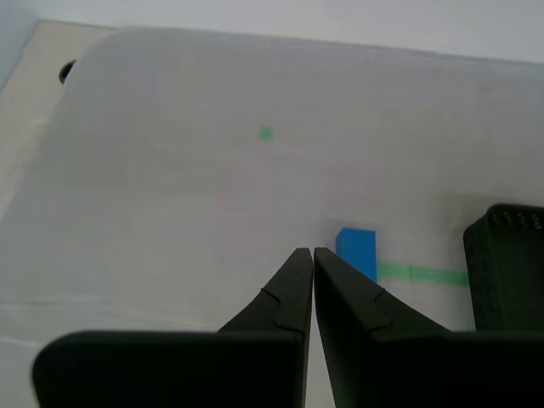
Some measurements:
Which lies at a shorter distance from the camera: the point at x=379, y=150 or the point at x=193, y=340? The point at x=193, y=340
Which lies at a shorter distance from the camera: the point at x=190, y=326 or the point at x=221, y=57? The point at x=190, y=326
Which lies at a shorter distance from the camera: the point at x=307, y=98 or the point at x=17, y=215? The point at x=17, y=215
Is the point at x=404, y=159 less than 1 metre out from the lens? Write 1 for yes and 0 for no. 1
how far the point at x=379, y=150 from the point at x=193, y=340 0.490 metres
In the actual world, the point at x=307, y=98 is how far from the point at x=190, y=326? 0.370 metres
